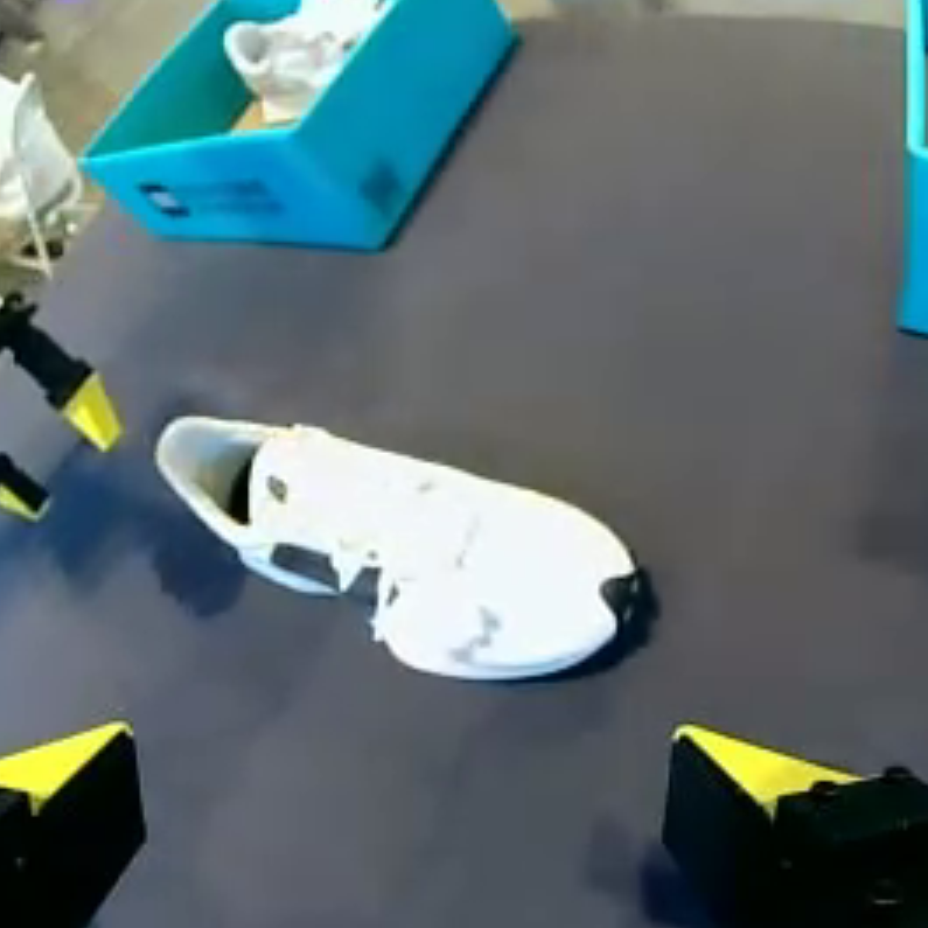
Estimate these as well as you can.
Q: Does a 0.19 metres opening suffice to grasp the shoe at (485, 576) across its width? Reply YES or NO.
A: YES.
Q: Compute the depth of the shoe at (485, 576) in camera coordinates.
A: Around 36.1 centimetres.
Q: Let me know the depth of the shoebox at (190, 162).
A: Around 59.8 centimetres.
